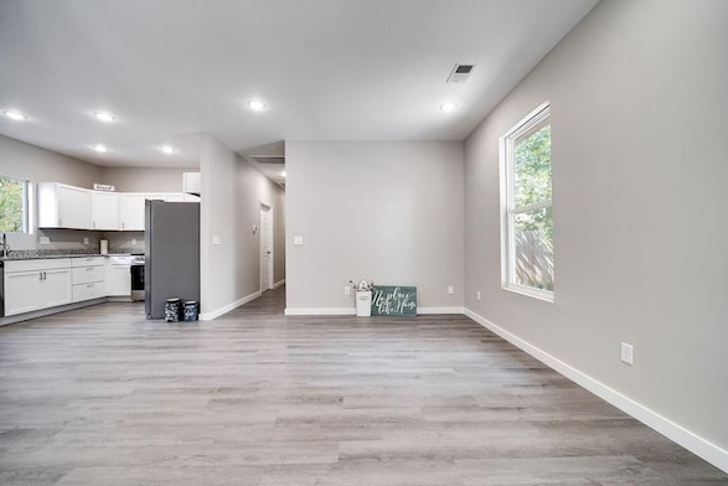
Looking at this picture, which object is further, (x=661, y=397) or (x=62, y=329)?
(x=62, y=329)

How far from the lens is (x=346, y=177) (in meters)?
4.73

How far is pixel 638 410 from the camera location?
1.80 metres

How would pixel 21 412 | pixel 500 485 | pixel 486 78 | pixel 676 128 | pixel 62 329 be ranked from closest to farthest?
pixel 500 485, pixel 676 128, pixel 21 412, pixel 486 78, pixel 62 329

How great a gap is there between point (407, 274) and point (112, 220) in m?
5.65

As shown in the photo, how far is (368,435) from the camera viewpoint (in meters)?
1.67

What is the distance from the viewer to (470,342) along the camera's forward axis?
3.28m

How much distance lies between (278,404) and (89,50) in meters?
3.14

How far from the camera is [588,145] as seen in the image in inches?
87.5

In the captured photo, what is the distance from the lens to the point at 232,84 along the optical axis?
10.2 feet

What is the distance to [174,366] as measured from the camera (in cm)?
267

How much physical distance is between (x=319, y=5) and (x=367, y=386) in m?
2.63

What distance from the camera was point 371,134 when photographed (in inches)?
177

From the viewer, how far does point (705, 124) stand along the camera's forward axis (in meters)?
1.49

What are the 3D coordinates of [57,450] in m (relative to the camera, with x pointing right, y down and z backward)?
(-1.54, 1.05, -1.56)

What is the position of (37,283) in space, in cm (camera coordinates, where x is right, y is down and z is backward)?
(-467, 58, -448)

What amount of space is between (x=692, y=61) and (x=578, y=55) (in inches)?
35.8

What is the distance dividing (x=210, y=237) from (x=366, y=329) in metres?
2.55

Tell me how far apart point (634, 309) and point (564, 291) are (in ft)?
2.04

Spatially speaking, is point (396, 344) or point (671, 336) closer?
point (671, 336)

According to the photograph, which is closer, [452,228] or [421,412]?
[421,412]

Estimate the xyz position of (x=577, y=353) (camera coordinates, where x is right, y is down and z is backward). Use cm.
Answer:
(157, 82, -231)

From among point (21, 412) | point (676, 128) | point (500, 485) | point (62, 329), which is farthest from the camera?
point (62, 329)
